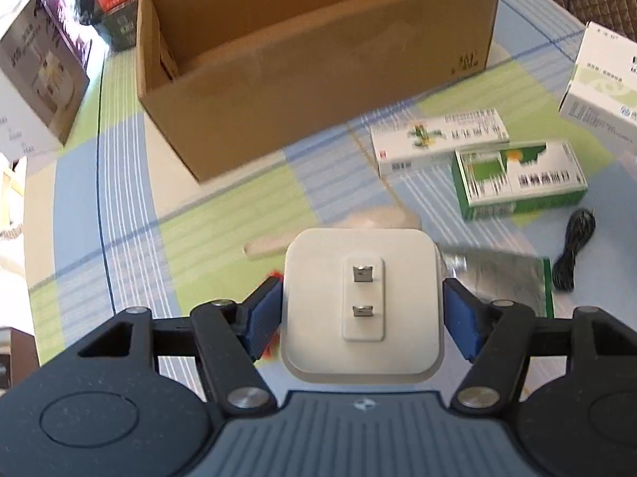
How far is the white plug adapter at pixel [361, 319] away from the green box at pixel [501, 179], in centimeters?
22.6
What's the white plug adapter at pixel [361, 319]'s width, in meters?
0.056
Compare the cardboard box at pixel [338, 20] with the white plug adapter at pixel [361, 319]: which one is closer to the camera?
white plug adapter
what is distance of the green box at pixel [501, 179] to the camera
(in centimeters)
31.6
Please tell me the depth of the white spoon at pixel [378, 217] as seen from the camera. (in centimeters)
32.0
